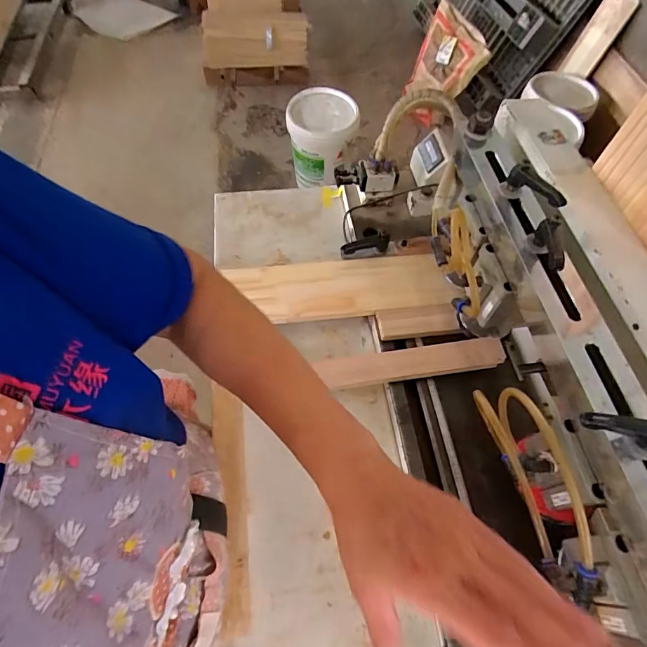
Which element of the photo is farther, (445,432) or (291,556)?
(445,432)

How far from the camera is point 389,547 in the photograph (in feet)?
0.809

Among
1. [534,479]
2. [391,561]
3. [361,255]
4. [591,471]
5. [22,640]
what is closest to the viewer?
[22,640]

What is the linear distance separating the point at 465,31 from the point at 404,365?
194.2cm

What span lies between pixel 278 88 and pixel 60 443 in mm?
2161

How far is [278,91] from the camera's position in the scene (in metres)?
2.024

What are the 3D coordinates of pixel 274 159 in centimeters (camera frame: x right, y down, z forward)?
(-23.1, -76.5, 190.6)

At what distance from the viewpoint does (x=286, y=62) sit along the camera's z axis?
1888 millimetres

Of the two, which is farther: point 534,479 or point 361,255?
point 361,255

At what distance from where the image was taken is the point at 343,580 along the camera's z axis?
1.534 ft

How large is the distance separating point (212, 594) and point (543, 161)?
63.0cm

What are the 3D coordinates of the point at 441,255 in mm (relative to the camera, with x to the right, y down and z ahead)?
(171, -99, 589)

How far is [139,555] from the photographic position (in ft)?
0.759

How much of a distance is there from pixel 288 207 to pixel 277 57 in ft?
4.964

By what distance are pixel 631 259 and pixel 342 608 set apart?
1.692 feet

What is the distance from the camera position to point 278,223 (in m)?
0.744

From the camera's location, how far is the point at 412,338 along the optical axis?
603 mm

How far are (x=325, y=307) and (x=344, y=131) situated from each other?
117.2 centimetres

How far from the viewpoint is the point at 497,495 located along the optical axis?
0.488 m

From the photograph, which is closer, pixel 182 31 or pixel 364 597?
pixel 364 597

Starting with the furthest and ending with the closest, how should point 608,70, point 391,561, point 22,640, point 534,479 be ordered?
1. point 608,70
2. point 534,479
3. point 391,561
4. point 22,640

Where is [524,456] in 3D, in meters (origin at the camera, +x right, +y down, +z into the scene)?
(0.206, 0.136, 0.418)

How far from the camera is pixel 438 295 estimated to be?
0.627m
